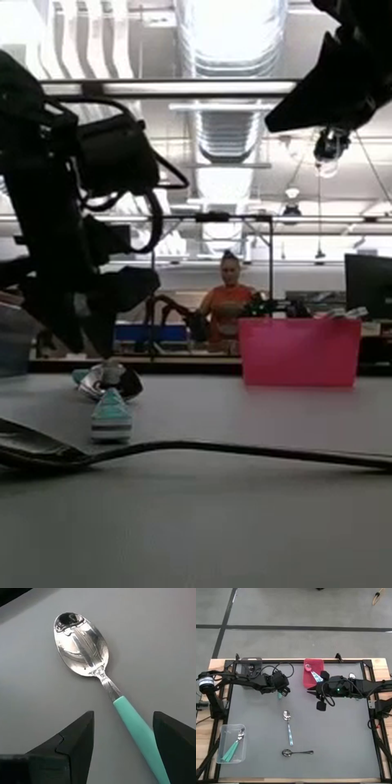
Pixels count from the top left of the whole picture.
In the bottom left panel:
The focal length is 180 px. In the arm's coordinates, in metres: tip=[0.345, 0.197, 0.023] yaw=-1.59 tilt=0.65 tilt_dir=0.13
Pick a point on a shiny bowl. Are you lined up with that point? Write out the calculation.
Shiny bowl: at (80, 641)
Where the gripper would land if lowered straight down: (125, 721)
Gap right in the picture: about -0.034 m
Gap up in the picture: about 0.063 m
Picture right, in the arm's axes = (cos(yaw), sin(yaw)) = (cos(-1.59), sin(-1.59)) = (-0.019, -1.000)
Picture up, in the arm's axes = (-sin(yaw), cos(yaw)) = (1.000, -0.019)
Move = gap right * picture right + gap up * picture up = -0.034 * (-0.019, -1.000) + 0.063 * (1.000, -0.019) = (0.064, 0.033) m
Target = tip + move = (0.345, 0.197) + (0.064, 0.033) = (0.409, 0.230) m
Length of the move = sqrt(0.064^2 + 0.033^2) = 0.072 m
Lined up (within 0.02 m)? 0.072 >= 0.02, so no
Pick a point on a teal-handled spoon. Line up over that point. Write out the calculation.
Teal-handled spoon: at (136, 726)
Where the gripper would land if lowered straight down: (125, 721)
Gap right in the picture: about 0.007 m
Gap up in the picture: about -0.004 m
Picture right, in the arm's axes = (cos(yaw), sin(yaw)) = (cos(-1.59), sin(-1.59)) = (-0.019, -1.000)
Picture up, in the arm's axes = (-sin(yaw), cos(yaw)) = (1.000, -0.019)
Move = gap right * picture right + gap up * picture up = 0.007 * (-0.019, -1.000) + (-0.004) * (1.000, -0.019) = (-0.004, -0.007) m
Target = tip + move = (0.345, 0.197) + (-0.004, -0.007) = (0.341, 0.190) m
Length of the move = sqrt((-0.004)^2 + (-0.007)^2) = 0.008 m
Lined up before moving (within 0.02 m)? 0.008 < 0.02, so yes
